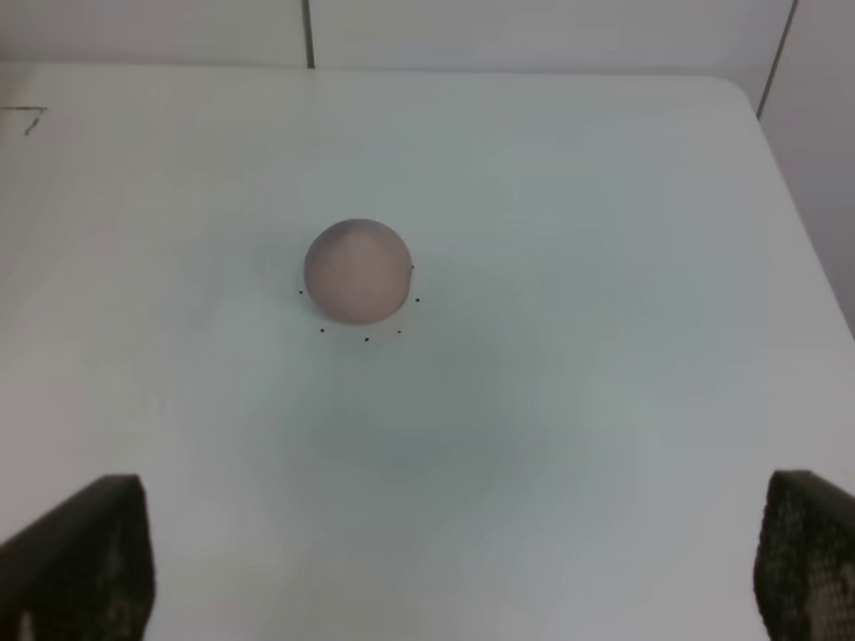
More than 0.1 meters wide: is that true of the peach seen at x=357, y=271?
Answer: No.
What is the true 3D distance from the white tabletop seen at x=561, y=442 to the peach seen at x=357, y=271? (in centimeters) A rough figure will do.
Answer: Roughly 15 centimeters.
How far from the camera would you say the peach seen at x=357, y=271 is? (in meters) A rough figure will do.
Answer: Roughly 0.47 meters.
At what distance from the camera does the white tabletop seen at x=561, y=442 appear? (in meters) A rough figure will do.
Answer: Roughly 0.47 meters.
